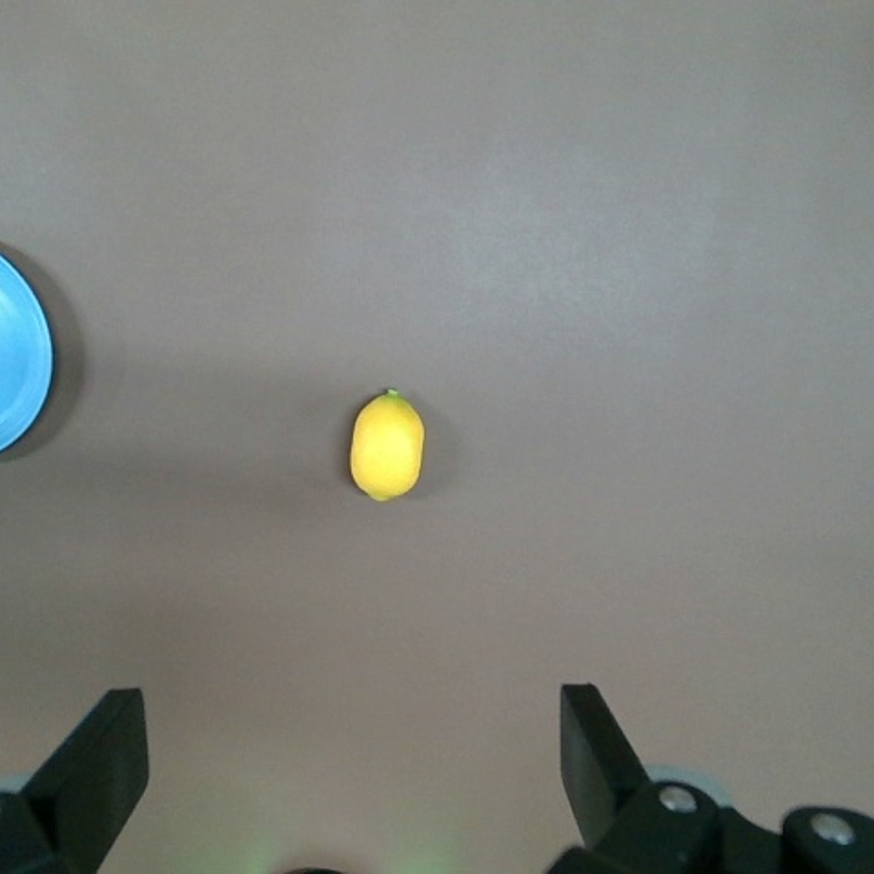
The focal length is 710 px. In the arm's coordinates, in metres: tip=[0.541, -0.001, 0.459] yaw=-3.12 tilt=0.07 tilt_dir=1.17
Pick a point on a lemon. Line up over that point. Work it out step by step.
Lemon: at (386, 432)
Where the gripper would land: (397, 421)
Offset right in the picture: about -0.009 m
Offset up in the picture: about -0.008 m
Picture right, in the arm's axes = (cos(yaw), sin(yaw)) = (cos(-3.12), sin(-3.12)) = (-1.000, -0.022)
Picture up, in the arm's axes = (-sin(yaw), cos(yaw)) = (0.022, -1.000)
Move = offset right * picture right + offset up * picture up = -0.009 * (-1.000, -0.022) + (-0.008) * (0.022, -1.000) = (0.009, 0.008) m
Target = tip + move = (0.541, -0.001) + (0.009, 0.008) = (0.550, 0.007) m
Distance to move = sqrt(0.009^2 + 0.008^2) = 0.012 m
Lined up before the move (within 0.02 m)? 0.012 < 0.02, so yes
